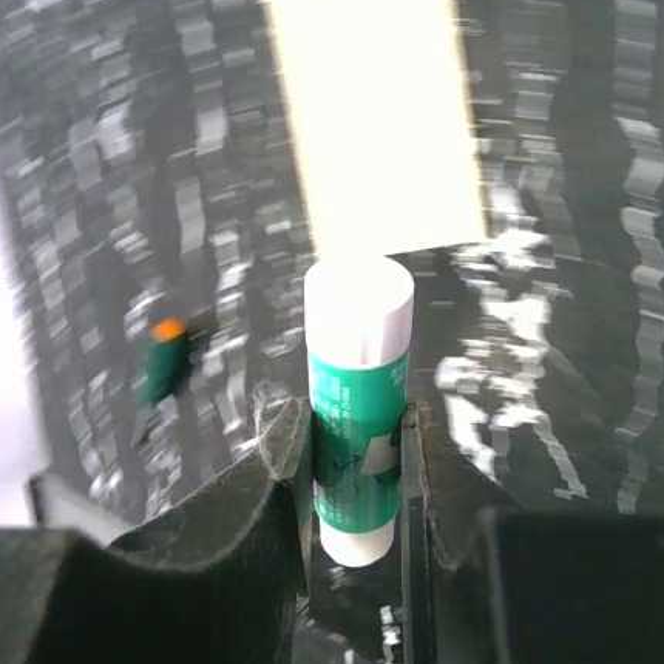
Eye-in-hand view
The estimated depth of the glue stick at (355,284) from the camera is 4.7 in.
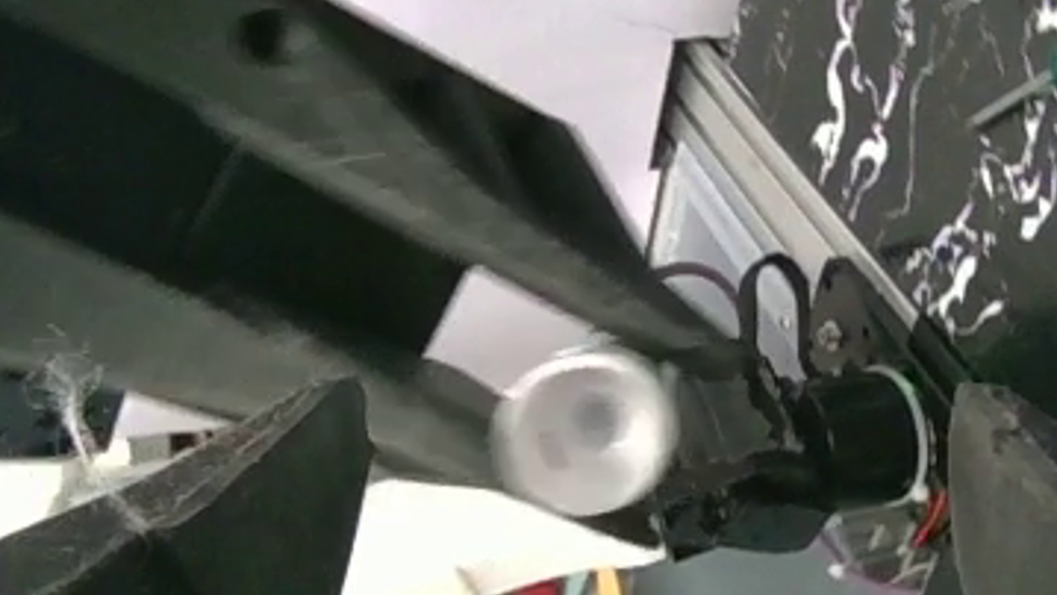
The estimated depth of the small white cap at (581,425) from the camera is 6.2 in.
